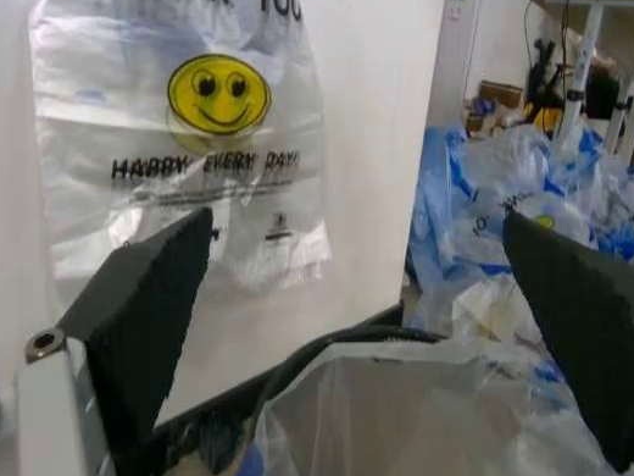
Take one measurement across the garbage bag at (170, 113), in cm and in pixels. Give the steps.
Physical size ≈ 30.6 cm
Opposite edges: (36, 122), (320, 104)
Size in pixels = sqrt((320 - 36)^2 + (122 - 104)^2) = 285 px
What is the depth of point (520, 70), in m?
3.987
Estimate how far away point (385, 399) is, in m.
0.227
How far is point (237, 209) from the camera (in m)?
0.452
